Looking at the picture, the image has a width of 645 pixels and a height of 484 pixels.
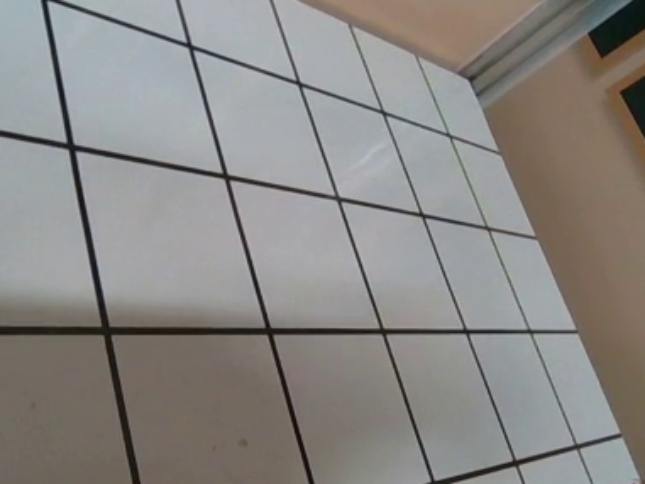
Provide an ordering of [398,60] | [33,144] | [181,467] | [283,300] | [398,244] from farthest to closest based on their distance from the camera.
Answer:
1. [398,60]
2. [398,244]
3. [283,300]
4. [33,144]
5. [181,467]

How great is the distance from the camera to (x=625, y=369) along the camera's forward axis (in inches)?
26.09

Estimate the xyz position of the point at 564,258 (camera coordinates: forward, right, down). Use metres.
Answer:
(0.707, 0.244, 0.018)

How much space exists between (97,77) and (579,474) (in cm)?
45.2

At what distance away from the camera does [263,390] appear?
1.119ft

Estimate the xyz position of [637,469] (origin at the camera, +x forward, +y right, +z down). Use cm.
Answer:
(62.8, 29.1, 21.1)

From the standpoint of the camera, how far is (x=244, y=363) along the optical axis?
342 millimetres

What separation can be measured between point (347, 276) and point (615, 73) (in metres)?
0.451

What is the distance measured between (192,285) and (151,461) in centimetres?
9.8

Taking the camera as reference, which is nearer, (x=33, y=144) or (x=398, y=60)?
(x=33, y=144)

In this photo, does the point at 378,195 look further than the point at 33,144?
Yes

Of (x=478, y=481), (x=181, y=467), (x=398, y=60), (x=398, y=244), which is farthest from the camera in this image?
(x=398, y=60)

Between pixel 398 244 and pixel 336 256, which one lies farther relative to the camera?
pixel 398 244

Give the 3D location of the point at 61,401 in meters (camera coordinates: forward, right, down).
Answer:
(0.262, -0.107, 0.065)

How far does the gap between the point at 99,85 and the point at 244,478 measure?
8.81 inches

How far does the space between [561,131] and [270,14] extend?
14.92 inches

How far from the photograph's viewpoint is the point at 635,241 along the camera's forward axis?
693 mm

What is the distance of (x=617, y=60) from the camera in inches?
28.94

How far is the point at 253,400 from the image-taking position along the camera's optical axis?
333 millimetres

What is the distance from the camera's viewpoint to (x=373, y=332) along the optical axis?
0.430 m

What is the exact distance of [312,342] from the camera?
1.263 feet

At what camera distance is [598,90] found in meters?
0.742

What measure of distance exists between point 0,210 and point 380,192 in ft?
0.983
